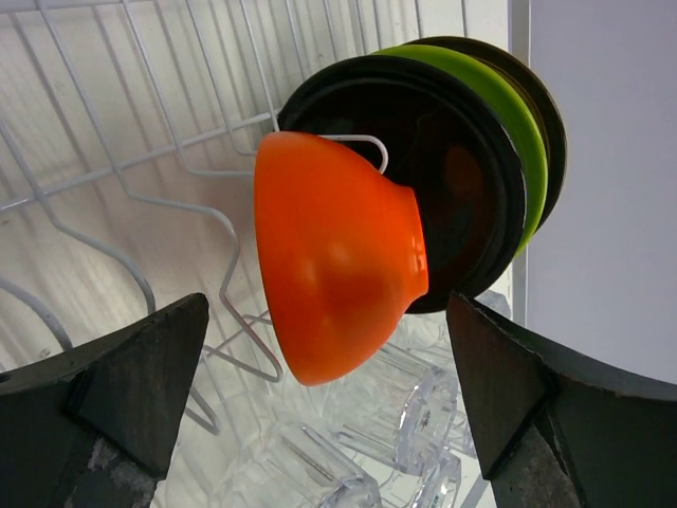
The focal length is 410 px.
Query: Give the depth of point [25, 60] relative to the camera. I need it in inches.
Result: Around 6.4in
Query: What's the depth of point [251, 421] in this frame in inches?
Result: Around 11.3in
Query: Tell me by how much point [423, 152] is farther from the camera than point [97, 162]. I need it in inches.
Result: Around 1.4in
